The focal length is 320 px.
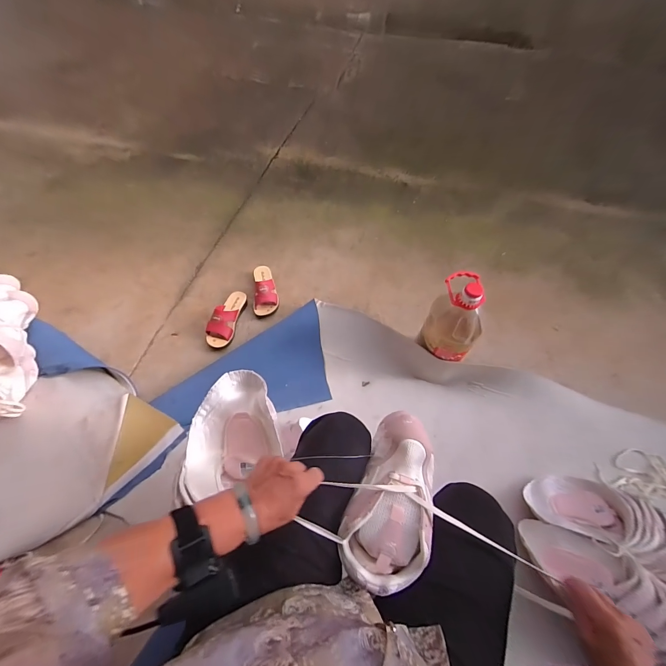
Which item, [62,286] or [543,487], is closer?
[543,487]

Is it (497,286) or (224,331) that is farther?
(497,286)

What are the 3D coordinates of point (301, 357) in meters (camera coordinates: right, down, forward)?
(-0.101, 0.076, 1.002)

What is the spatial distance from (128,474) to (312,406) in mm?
507

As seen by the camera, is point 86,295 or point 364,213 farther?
point 364,213

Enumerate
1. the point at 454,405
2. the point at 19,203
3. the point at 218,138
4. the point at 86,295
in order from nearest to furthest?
the point at 454,405 < the point at 86,295 < the point at 19,203 < the point at 218,138

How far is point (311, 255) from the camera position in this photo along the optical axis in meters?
1.34

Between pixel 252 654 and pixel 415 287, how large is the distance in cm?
122.2

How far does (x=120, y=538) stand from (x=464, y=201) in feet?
6.05

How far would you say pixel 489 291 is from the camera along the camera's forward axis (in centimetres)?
141.6

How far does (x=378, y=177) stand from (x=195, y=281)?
1079 mm

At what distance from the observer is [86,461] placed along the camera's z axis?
2.708 feet

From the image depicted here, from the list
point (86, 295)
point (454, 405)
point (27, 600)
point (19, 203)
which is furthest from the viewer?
point (19, 203)

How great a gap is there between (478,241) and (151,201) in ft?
5.29

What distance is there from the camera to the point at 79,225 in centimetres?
149.8

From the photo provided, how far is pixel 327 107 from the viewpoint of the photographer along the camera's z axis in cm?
213.4

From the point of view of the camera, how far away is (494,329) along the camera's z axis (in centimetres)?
139.4

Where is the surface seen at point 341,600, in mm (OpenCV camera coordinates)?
(10, 314, 372)

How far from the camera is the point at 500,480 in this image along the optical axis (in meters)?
0.84

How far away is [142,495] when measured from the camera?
817mm

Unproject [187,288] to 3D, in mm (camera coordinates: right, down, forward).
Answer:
(-550, -167, 1203)

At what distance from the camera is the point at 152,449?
85.8cm

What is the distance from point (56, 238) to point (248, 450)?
151.2 centimetres
